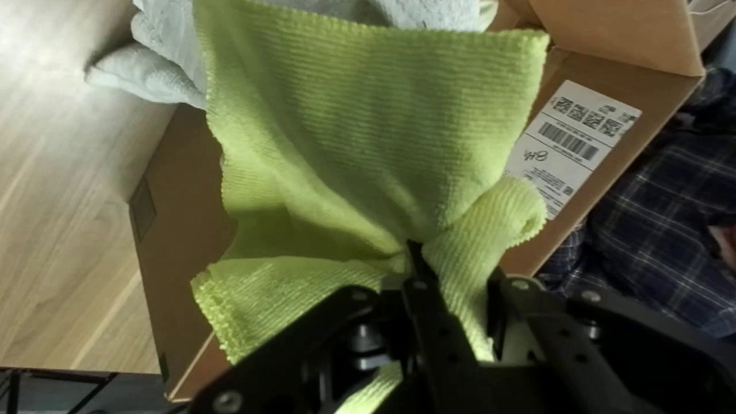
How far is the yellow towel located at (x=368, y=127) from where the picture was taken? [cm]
14.2
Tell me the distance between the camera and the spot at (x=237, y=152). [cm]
16.7
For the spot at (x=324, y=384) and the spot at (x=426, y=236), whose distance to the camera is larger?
spot at (x=426, y=236)
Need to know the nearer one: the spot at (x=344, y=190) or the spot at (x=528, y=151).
spot at (x=344, y=190)
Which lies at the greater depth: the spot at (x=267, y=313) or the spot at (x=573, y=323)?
spot at (x=267, y=313)
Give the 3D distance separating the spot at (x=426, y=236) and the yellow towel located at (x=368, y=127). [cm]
4.4
